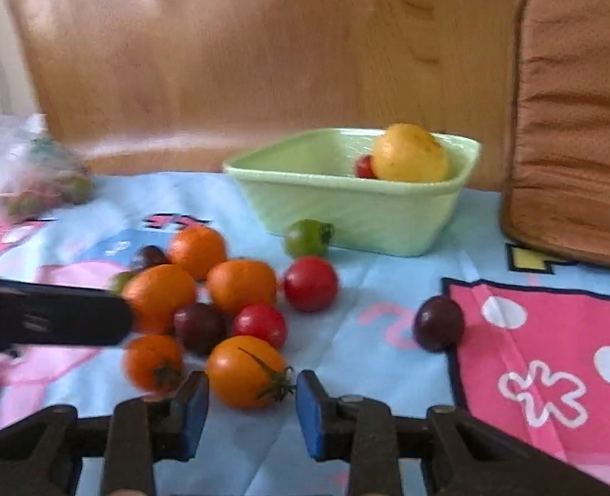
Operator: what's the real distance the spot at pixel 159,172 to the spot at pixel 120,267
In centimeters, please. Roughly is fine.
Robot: The actual distance between the spot at pixel 159,172 and the spot at pixel 120,267 is close to 25 centimeters.
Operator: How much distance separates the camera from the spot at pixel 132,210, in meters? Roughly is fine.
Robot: The distance from the camera to the spot at pixel 132,210 is 0.40 meters.
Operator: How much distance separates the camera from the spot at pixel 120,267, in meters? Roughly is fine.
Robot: The camera sees the spot at pixel 120,267 at a depth of 0.29 meters.
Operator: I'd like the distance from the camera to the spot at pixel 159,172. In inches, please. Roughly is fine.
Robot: Measured from the camera, the spot at pixel 159,172 is 20 inches away.
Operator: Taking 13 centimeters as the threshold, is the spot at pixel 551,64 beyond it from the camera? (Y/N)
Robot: Y
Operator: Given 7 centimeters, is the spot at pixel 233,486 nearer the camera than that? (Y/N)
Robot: N
